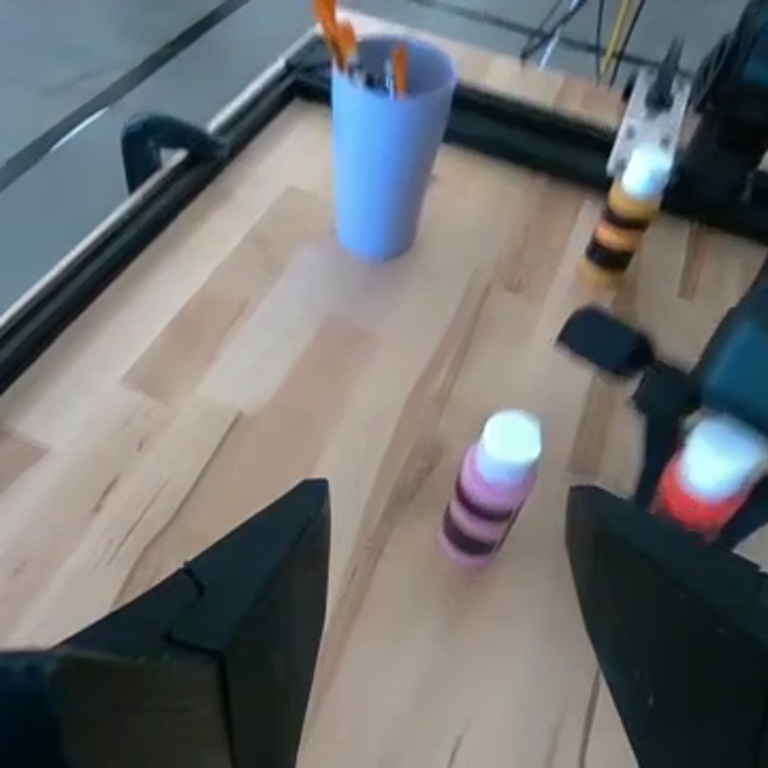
Q: In the approach direction, what's the distance between the fingertips and the cup, in m?
A: 0.337
Q: Is the orange-banded bottle at (641, 184) positioned to the left or right of the gripper in this frame?
A: right
Q: Give me the side offset to the white cap at (513, 436), measured from the fingertips. (in m) Positive means right.
A: 0.042
Q: Going by the picture from the wrist, should the gripper shift up or shift down to point at the cup?
A: up
Q: sideways move needed to align with the pink bottle at (498, 476), in m? Use signs: + is right.
A: 0.036
Q: How far across, left or right, is the cup from the jaws, in m? Positive means right.
A: -0.011
